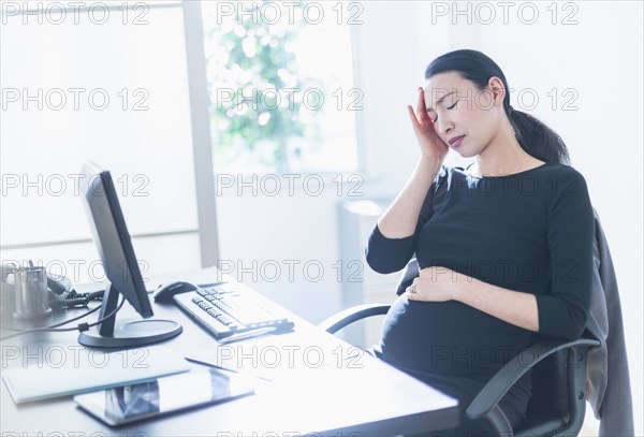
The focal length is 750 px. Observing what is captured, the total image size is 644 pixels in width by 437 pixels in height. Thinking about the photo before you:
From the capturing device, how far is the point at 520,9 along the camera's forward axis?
125 inches

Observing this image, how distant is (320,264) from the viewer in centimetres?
404

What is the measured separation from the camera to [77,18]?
2760 millimetres

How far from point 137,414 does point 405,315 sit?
0.90m

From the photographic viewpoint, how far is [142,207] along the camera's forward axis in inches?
113

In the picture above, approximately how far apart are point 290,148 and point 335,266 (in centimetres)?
70

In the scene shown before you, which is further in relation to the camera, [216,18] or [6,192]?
[216,18]

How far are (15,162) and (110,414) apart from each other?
1810 millimetres

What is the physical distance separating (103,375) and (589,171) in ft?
6.67

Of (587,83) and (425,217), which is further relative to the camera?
(587,83)

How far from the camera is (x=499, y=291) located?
5.74 feet

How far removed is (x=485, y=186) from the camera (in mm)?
1968

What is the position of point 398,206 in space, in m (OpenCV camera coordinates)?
(0.21, -0.03, 2.09)

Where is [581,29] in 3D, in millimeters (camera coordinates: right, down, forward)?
(944, -688, 2738)

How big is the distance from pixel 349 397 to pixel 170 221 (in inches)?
71.1

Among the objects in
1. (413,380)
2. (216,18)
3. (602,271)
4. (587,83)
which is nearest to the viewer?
(413,380)

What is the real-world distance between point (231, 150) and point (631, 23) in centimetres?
223

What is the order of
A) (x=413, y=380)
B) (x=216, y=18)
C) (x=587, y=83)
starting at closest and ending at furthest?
1. (x=413, y=380)
2. (x=587, y=83)
3. (x=216, y=18)

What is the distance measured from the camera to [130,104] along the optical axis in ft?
9.27

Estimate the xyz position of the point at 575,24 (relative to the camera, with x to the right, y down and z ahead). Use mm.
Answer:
(936, -716, 2771)

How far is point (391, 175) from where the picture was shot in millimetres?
4109

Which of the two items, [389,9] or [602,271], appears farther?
[389,9]

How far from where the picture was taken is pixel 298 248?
4000 mm
